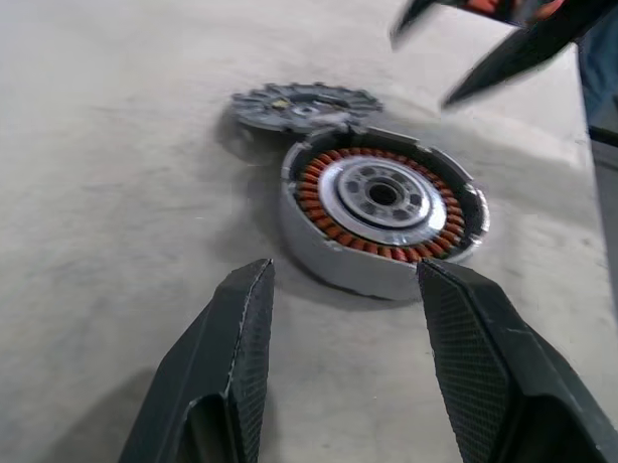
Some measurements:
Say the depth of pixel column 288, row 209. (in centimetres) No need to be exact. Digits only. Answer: 17
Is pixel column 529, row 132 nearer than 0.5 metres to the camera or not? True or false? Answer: True
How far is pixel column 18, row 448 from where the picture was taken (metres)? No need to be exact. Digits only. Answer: 0.12
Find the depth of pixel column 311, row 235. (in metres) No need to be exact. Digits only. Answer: 0.16
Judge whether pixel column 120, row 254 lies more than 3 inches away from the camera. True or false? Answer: True
